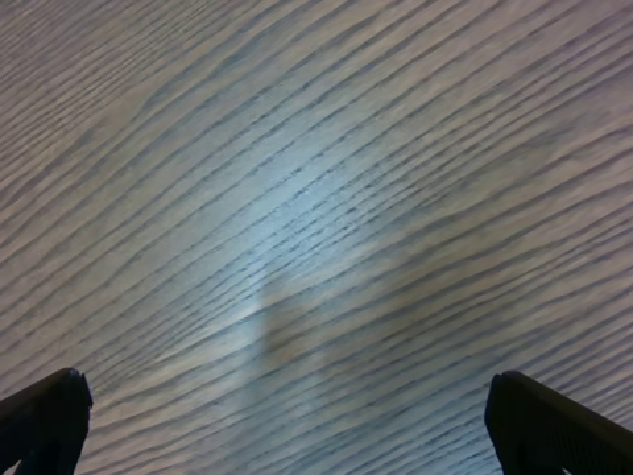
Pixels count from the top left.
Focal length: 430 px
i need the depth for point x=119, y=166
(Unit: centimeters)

~20.9 cm.

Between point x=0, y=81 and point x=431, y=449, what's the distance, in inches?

~11.2 in.

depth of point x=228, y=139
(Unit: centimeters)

~20.4 cm.

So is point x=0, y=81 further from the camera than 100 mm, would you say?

Yes.

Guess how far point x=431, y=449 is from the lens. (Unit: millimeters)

~194 mm.

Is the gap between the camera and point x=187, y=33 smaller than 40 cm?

Yes.

